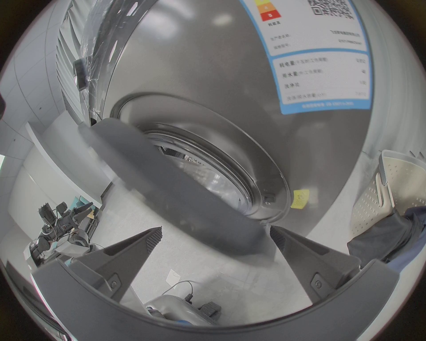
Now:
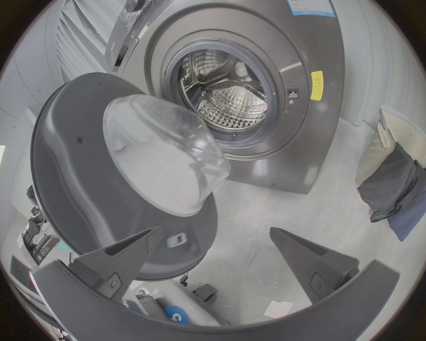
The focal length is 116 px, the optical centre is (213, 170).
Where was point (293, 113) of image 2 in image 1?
[270, 210]
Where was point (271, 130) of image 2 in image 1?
[248, 214]
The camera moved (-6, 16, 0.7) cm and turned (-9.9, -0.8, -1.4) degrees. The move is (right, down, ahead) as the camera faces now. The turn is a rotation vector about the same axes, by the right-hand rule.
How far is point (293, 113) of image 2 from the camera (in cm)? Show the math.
In image 1: (270, 210)
Lens distortion: too large to triangulate
Estimated depth ≈ 19.5 cm
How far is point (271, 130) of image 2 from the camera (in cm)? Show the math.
In image 1: (248, 214)
Lens distortion: too large to triangulate
Estimated depth ≈ 26.1 cm
